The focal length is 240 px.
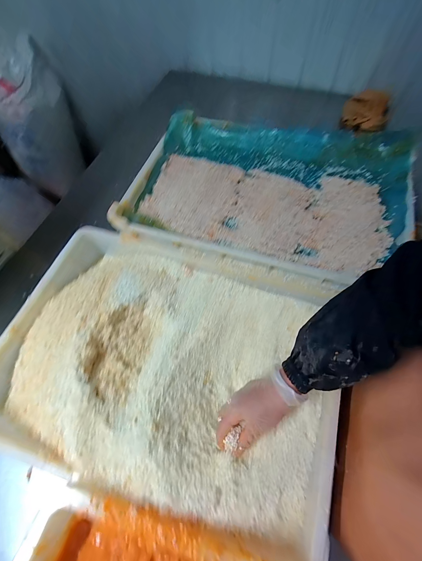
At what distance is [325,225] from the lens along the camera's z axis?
55.3 cm

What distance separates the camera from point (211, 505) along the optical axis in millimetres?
340

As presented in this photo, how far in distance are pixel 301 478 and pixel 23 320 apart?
57.7 centimetres

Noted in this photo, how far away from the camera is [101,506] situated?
33.4 centimetres

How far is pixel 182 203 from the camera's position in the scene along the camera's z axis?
0.577 m

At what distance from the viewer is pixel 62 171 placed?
2369 mm

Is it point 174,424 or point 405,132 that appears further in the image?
point 405,132

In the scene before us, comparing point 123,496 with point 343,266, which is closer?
point 123,496

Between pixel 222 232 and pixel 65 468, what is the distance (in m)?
0.493

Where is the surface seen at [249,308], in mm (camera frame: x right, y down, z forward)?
(86, 62, 534)

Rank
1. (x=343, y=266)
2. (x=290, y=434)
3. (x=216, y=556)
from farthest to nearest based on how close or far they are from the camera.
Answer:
(x=343, y=266) → (x=290, y=434) → (x=216, y=556)

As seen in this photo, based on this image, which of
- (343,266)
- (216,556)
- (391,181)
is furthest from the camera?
(391,181)

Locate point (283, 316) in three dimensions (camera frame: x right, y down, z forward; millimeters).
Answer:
(158, 79, 522)

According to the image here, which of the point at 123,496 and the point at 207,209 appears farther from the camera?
the point at 207,209

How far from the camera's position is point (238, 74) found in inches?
79.91

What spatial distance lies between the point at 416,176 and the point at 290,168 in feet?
1.031

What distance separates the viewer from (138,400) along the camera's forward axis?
0.423 m

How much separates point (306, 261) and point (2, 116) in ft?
7.999

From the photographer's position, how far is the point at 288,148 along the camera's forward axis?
0.751 m

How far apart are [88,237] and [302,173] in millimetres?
607

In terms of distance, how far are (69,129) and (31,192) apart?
24.82 inches

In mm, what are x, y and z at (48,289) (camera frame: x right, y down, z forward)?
(-350, 21, 541)

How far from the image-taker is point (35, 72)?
1717mm
